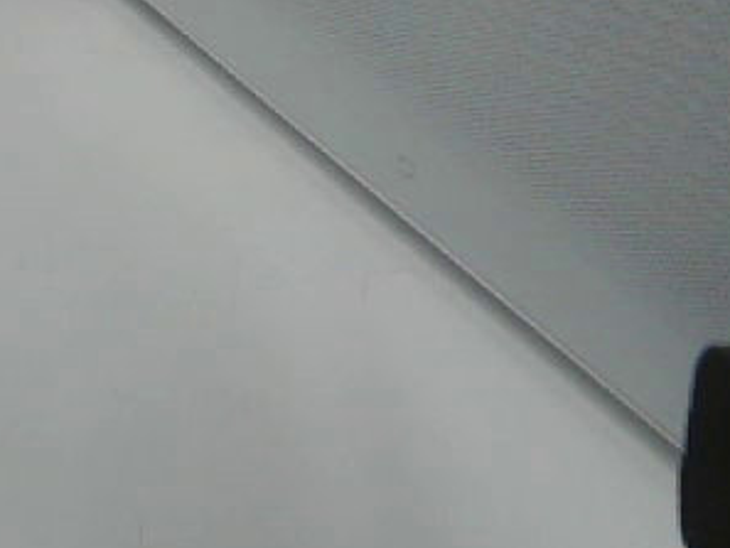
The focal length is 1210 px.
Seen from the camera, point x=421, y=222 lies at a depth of 46 cm.
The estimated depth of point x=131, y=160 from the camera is 47 cm.
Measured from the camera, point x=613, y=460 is 42 cm away.
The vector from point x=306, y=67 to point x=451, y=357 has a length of 12 cm.
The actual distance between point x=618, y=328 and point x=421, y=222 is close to 9 cm.
